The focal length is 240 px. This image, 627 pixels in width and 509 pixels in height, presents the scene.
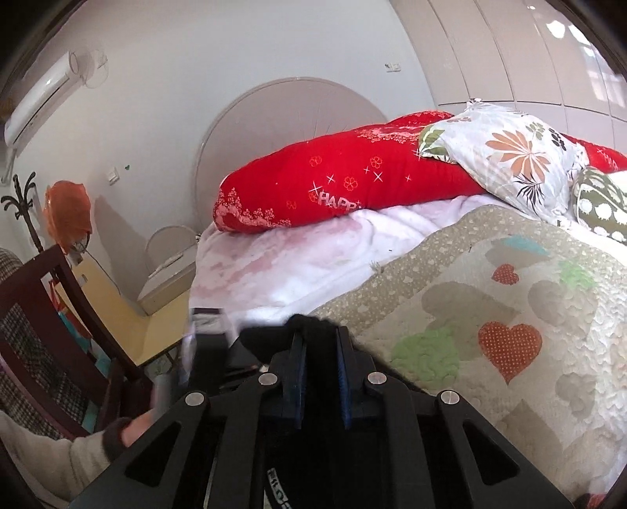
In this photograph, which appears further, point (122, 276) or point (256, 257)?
point (122, 276)

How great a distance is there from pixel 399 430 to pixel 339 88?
6.135ft

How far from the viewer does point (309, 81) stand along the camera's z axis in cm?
126.2

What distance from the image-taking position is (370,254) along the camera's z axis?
1.674ft

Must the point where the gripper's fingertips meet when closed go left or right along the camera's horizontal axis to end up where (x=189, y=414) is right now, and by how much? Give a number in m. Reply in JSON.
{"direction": "left", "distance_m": 0.039}

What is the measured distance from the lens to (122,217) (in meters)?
1.127

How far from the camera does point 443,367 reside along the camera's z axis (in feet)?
0.814

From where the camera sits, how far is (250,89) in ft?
3.803

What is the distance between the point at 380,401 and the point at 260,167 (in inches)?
31.57

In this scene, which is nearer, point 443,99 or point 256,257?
point 256,257

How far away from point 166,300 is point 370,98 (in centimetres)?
193.2

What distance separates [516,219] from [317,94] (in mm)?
1491

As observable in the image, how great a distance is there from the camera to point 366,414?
61 mm

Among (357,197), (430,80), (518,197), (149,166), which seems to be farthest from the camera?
(430,80)

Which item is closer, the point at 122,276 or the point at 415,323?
the point at 415,323

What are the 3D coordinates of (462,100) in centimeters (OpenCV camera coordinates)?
(126.4, -150.8, 145.5)

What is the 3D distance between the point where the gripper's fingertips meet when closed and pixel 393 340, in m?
0.219

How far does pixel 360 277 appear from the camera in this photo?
45.2cm

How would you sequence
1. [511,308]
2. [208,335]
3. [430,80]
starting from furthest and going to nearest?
[430,80] > [511,308] > [208,335]

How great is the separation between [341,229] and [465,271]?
1.294 ft

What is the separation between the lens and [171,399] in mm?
158

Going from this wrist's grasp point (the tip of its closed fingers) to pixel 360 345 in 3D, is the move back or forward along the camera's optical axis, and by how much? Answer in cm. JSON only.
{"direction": "forward", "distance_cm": 19.7}

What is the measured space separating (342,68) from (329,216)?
4.793 feet

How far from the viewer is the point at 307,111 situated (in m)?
1.344

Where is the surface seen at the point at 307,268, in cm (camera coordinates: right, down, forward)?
(-2.9, -0.4, 56.9)

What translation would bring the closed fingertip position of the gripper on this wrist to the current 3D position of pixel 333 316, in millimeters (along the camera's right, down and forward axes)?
(22, 40, 266)

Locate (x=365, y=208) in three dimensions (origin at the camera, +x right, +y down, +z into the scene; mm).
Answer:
(133, -177, 673)
